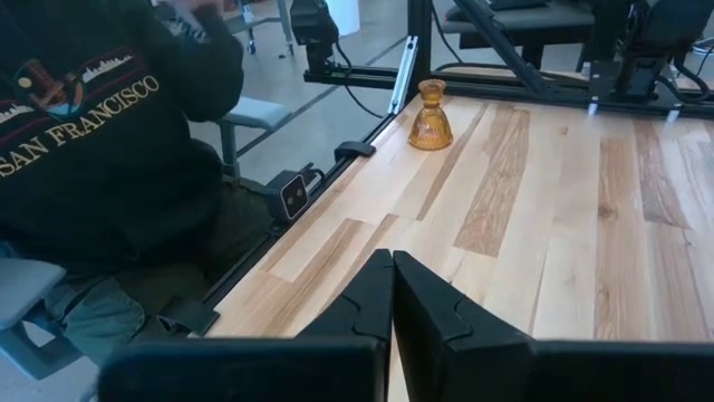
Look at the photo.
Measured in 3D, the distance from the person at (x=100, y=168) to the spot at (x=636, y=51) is 0.792 metres.
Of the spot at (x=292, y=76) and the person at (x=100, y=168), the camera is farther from the spot at (x=292, y=76).
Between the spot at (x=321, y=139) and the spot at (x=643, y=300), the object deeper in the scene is the spot at (x=321, y=139).
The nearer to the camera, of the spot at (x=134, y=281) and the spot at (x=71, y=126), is the spot at (x=71, y=126).
